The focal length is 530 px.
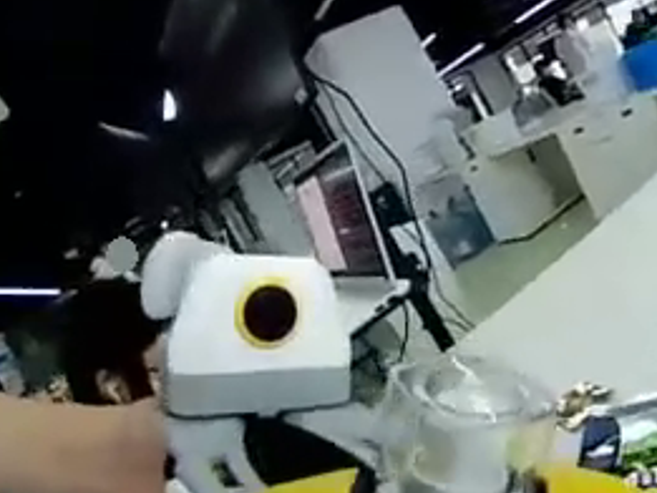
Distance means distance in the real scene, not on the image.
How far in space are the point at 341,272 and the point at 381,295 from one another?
19.5 cm

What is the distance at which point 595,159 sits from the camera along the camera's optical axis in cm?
275.3

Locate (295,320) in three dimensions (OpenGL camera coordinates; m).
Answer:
(-0.013, -0.029, -0.206)

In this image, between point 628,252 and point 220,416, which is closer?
point 220,416

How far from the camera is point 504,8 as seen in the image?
4878 millimetres

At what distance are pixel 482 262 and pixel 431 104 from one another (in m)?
1.526

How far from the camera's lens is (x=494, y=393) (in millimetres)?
95

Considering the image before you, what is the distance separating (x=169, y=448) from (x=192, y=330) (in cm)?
4.6

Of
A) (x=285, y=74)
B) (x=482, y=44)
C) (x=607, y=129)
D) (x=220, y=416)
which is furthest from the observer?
(x=482, y=44)

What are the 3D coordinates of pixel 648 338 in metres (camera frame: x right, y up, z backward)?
(0.348, -0.106, -0.500)

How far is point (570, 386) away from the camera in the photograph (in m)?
0.518

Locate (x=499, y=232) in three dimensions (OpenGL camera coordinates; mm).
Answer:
(1307, 107, -3905)

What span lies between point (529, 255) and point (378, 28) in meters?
2.617

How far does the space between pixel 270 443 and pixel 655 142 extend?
2.786 metres

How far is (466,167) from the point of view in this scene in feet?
12.829

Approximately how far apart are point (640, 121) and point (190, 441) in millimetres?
2843

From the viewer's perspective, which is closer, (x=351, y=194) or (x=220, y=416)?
(x=220, y=416)

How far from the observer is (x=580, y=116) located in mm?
2740

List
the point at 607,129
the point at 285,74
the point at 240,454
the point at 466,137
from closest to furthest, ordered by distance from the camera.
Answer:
the point at 240,454
the point at 285,74
the point at 607,129
the point at 466,137

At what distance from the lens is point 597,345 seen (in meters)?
0.555

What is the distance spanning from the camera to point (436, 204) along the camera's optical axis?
4.337 m

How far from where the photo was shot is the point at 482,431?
0.283 feet

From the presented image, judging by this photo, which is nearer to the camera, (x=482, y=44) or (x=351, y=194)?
(x=351, y=194)
